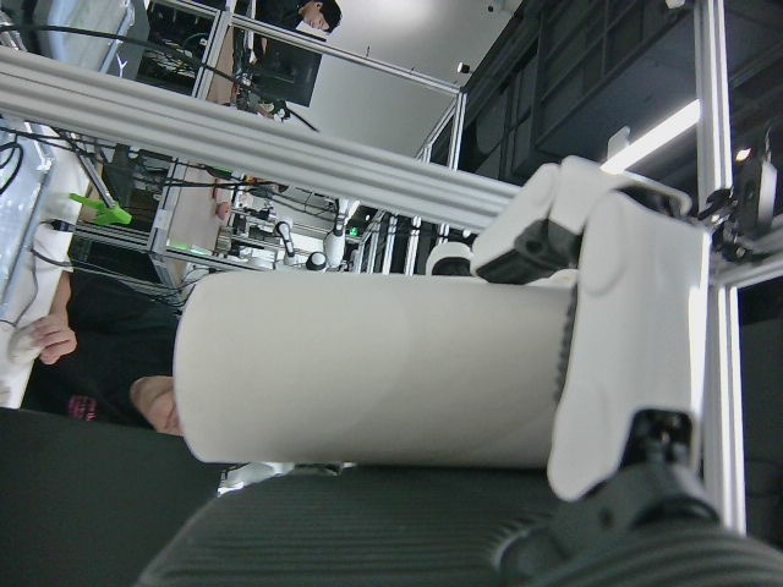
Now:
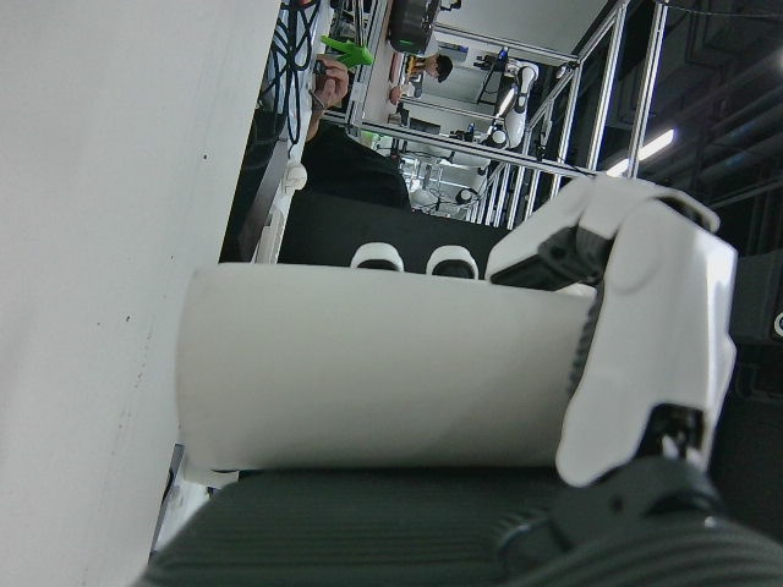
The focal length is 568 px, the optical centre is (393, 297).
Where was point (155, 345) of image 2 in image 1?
out of view
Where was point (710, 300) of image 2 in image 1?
moved
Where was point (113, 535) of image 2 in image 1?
out of view
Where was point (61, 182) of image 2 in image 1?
out of view
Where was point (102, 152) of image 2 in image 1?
out of view
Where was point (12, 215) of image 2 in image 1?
out of view
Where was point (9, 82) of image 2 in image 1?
out of view
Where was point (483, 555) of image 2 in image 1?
on the gripper
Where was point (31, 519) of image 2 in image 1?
out of view
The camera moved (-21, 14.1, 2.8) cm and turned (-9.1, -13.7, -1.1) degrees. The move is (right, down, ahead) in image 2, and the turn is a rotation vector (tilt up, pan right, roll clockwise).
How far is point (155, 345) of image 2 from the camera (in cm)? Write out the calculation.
In image 1: out of view, so can't triangulate
Estimated depth ≈ 43.9 cm
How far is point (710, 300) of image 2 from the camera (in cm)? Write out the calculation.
In image 1: it moved, so can't triangulate
Estimated depth ≈ 9.5 cm
